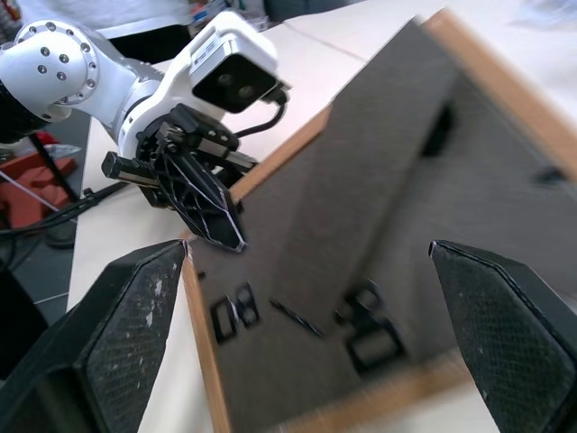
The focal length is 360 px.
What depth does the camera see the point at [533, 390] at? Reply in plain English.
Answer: The point at [533, 390] is at a depth of 6.3 centimetres.
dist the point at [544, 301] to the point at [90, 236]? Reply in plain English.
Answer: The real-world distance between the point at [544, 301] and the point at [90, 236] is approximately 34.8 centimetres.
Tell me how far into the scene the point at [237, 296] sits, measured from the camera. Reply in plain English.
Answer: In this image, the depth of the point at [237, 296] is roughly 17.7 centimetres.
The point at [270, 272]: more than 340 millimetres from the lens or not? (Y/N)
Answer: N
